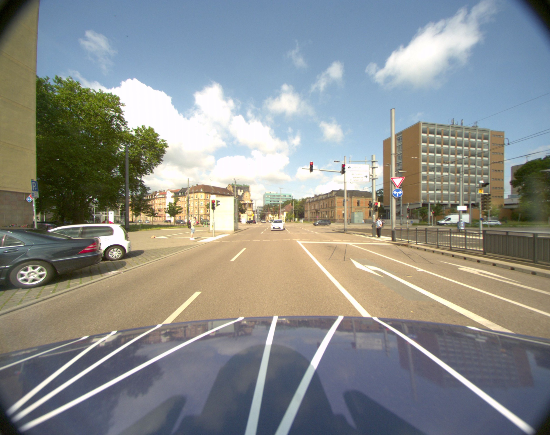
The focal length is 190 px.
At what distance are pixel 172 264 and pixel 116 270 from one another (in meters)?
1.69

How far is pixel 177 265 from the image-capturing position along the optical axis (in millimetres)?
7252

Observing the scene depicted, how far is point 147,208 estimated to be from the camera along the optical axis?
87.4 ft

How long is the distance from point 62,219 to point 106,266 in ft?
151

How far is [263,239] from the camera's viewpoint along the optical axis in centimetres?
1477

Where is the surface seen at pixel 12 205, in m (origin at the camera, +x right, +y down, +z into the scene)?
(-16.49, -0.91, 12.10)

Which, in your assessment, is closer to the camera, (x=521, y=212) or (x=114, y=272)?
(x=114, y=272)

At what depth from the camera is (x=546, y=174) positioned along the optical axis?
5308 centimetres

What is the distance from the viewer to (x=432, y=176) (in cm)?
7179

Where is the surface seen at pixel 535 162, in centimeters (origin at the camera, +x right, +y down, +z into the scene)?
(7550, -1672, 5626)

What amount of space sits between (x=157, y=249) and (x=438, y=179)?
306ft

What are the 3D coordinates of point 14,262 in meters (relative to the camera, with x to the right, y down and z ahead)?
(-5.71, 0.94, 4.21)

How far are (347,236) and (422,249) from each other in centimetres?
730

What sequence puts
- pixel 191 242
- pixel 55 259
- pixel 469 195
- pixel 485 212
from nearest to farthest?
pixel 55 259
pixel 191 242
pixel 485 212
pixel 469 195

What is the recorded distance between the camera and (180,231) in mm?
24733

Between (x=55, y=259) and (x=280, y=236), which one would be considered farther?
(x=280, y=236)

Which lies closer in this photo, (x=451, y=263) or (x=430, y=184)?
(x=451, y=263)

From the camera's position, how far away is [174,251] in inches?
407

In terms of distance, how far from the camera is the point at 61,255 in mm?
4720

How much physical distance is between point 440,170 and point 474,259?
86303 millimetres

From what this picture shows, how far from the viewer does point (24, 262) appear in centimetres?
429

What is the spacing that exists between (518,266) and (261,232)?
19.8m

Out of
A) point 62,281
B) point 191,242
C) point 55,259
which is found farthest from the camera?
point 191,242
